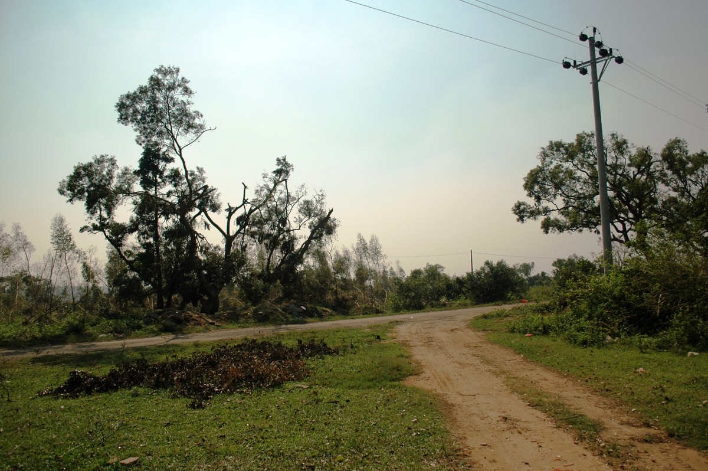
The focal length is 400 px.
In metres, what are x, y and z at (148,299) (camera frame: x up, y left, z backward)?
(-5.03, 16.12, -31.77)

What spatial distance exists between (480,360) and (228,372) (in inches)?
254

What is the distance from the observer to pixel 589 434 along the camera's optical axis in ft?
18.1

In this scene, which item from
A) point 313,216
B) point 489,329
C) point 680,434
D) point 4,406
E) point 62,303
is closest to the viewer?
point 680,434

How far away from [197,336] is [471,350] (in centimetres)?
1260

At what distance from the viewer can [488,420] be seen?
20.5 ft

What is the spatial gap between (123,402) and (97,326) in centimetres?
1540

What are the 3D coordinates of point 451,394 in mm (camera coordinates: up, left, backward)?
(-3055, -1865, -7762)

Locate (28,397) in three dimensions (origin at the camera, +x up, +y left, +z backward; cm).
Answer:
(-292, 586, -727)

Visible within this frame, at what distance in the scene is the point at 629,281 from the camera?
12.5 meters

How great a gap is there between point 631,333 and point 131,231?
27.5 meters

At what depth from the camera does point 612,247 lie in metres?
16.0

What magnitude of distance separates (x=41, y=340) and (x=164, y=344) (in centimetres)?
564

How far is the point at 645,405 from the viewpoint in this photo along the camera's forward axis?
20.9ft

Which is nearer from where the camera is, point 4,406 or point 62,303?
point 4,406

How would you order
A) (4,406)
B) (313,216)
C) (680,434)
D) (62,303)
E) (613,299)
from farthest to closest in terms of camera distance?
(313,216)
(62,303)
(613,299)
(4,406)
(680,434)

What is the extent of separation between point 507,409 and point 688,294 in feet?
24.5

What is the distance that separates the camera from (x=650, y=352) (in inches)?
389

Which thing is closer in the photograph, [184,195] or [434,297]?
[184,195]

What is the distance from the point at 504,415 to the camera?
21.2 feet

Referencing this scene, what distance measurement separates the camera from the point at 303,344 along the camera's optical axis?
42.4ft

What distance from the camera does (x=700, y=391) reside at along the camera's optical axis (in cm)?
658

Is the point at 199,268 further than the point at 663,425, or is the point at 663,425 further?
the point at 199,268
